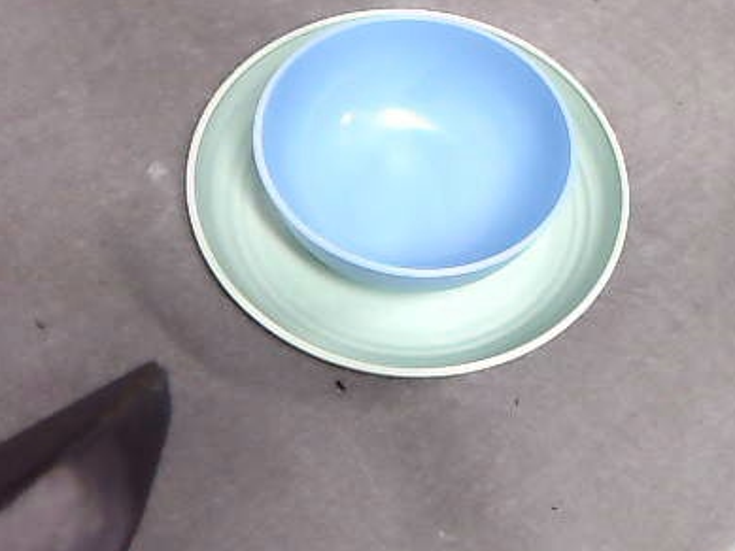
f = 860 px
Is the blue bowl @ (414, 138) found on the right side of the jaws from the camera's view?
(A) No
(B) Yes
A
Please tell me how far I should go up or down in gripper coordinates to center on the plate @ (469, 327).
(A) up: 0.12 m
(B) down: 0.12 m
B
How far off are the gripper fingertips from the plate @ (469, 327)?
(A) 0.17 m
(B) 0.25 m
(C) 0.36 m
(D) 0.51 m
B
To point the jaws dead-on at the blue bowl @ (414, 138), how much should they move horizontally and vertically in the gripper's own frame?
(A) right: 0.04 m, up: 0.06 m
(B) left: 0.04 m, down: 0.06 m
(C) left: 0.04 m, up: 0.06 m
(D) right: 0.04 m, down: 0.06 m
B
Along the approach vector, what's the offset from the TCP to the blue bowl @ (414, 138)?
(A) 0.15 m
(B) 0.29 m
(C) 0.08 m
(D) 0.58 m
B
